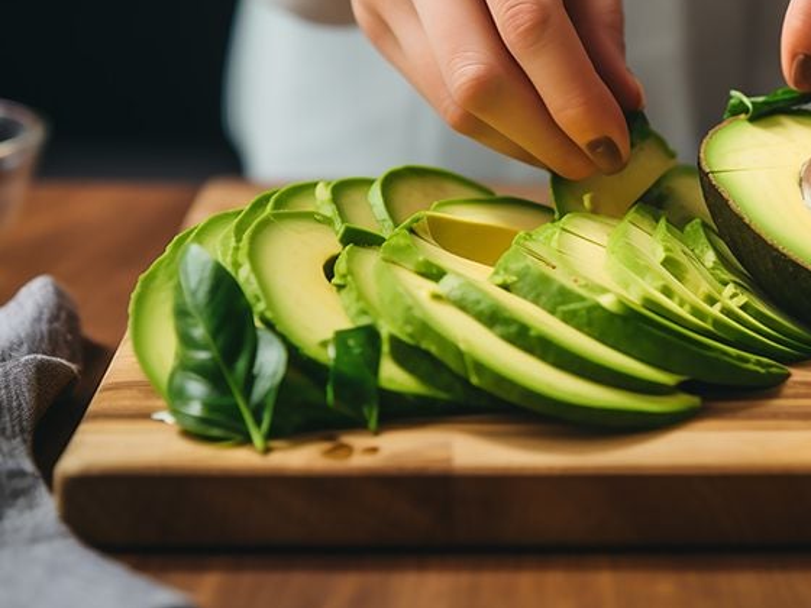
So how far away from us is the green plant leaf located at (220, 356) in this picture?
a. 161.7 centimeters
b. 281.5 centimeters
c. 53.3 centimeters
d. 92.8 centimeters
c. 53.3 centimeters
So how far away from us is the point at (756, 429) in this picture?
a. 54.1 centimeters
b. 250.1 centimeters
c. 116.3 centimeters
a. 54.1 centimeters
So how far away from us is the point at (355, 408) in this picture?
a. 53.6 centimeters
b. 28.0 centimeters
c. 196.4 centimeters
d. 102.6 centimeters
a. 53.6 centimeters
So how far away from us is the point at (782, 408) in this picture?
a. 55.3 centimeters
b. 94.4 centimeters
a. 55.3 centimeters
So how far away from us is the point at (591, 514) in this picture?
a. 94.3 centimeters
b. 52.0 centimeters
b. 52.0 centimeters
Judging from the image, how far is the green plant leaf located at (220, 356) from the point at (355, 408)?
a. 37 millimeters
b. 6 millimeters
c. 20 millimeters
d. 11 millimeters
a. 37 millimeters
